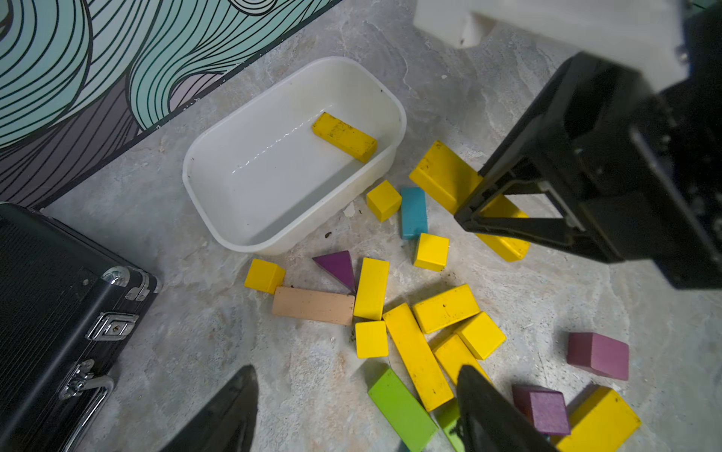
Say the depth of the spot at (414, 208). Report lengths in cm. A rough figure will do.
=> 30 centimetres.
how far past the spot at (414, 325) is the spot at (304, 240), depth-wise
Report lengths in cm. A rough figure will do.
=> 5 centimetres.
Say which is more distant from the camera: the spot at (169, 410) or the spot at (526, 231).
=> The spot at (169, 410).
